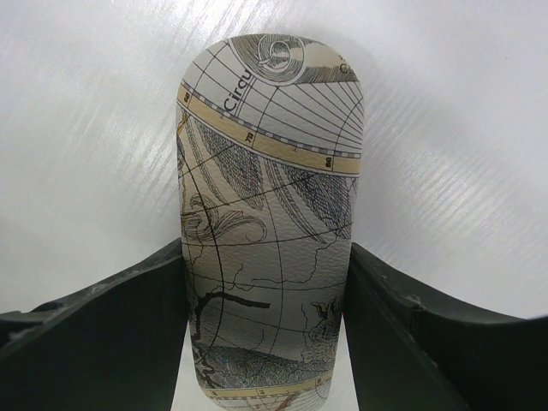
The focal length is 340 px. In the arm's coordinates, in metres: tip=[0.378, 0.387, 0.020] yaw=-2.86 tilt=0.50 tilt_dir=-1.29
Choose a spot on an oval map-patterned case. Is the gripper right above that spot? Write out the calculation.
Oval map-patterned case: at (271, 103)
Going straight down, the gripper lands at: (266, 245)
Gap right in the picture ≈ 0.002 m
Gap up in the picture ≈ 0.063 m
Picture right, in the arm's axes = (cos(yaw), sin(yaw)) = (cos(-2.86), sin(-2.86)) = (-0.961, -0.278)
Picture up, in the arm's axes = (-sin(yaw), cos(yaw)) = (0.278, -0.961)
Move = gap right · picture right + gap up · picture up = 0.002 · (-0.961, -0.278) + 0.063 · (0.278, -0.961) = (0.016, -0.061) m
Target = tip + move = (0.378, 0.387) + (0.016, -0.061) = (0.394, 0.326) m
Length of the move = √(0.016² + (-0.061)²) = 0.063 m
Lined up (within 0.02 m)? 0.063 ≥ 0.02, so no
